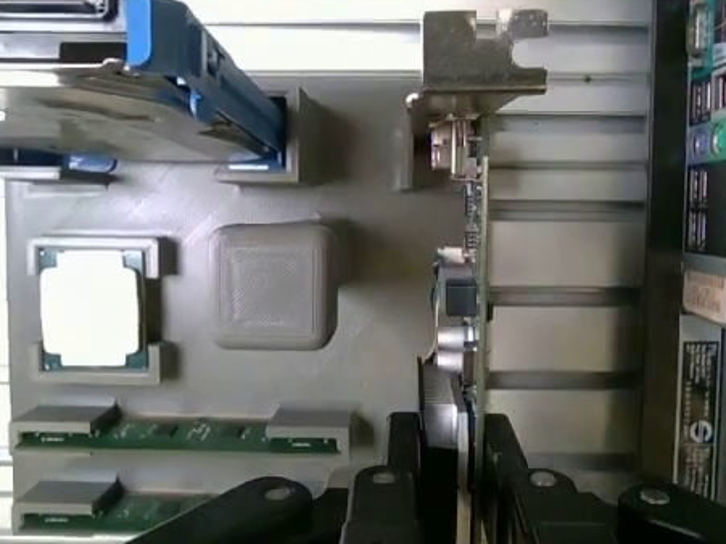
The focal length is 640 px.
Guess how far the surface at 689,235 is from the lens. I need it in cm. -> about 25.7 cm
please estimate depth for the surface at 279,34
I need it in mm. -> about 287 mm
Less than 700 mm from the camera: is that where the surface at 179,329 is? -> yes
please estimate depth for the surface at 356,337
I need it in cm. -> about 28.7 cm
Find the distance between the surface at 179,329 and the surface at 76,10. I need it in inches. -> about 7.1 in
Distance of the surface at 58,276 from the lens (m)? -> about 0.279 m
